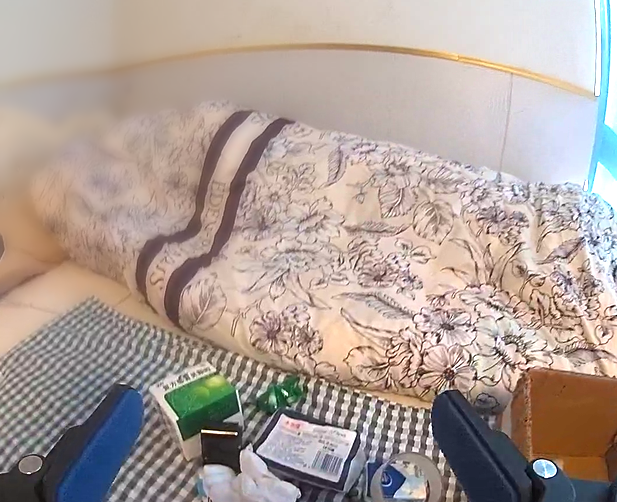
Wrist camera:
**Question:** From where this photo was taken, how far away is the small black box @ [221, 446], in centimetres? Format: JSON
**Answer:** {"estimate_cm": 35.4}

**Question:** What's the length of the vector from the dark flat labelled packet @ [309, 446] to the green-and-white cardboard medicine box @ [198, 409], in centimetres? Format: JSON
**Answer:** {"estimate_cm": 13.5}

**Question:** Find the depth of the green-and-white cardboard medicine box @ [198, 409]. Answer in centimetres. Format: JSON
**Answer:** {"estimate_cm": 37.2}

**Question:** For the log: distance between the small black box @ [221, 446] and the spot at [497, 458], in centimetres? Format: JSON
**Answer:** {"estimate_cm": 36.3}

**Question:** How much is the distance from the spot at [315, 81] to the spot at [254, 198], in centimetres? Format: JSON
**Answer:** {"estimate_cm": 63.8}

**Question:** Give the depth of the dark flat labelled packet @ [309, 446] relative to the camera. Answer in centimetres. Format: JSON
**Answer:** {"estimate_cm": 36.3}

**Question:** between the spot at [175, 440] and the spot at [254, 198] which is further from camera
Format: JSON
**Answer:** {"estimate": "spot at [254, 198]"}

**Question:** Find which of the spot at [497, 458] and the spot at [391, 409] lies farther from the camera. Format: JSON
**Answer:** {"estimate": "spot at [391, 409]"}

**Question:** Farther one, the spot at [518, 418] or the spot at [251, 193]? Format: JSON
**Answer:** {"estimate": "spot at [251, 193]"}

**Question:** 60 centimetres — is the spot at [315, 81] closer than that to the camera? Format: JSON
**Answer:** {"estimate": false}

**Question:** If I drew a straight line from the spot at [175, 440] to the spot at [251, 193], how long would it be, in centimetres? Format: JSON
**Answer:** {"estimate_cm": 56.8}

